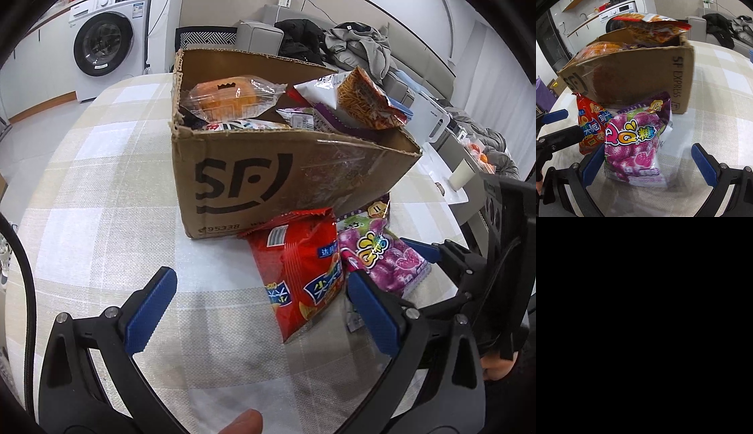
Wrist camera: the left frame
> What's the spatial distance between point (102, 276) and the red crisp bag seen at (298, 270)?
17.5 centimetres
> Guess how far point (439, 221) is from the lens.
30.6 centimetres
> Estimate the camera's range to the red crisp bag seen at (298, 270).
13.9 centimetres
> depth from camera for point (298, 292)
13.9 centimetres
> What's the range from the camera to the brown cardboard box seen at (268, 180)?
12.9 centimetres
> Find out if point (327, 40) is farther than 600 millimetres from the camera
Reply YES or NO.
YES
